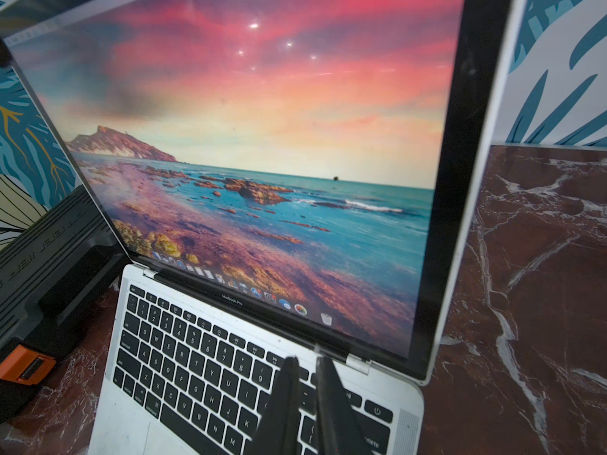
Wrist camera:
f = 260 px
- Estimate how far from the lens the spot at <379, 337> is. In meters, please. Digits only.
= 0.150
- Which sits in front relative to the camera, the spot at <226, 361> or the spot at <593, 265>?
= spot at <226, 361>
- Depth of the spot at <386, 397> from the viewer, in meters? Digits only.
= 0.157
- Please compute the straight-line distance between the spot at <448, 168> and the spot at <593, 265>. In meters, please. Digits only.
= 0.347
- How much distance separates the camera from the spot at <420, 399>, in meters? Digits only.
= 0.148
- Is the spot at <180, 402> or the spot at <448, 168> the nearer one?
= spot at <448, 168>
- What is the distance between the spot at <420, 399> and the spot at <180, 402>, measured point to point, in meters? Digits only.
= 0.206
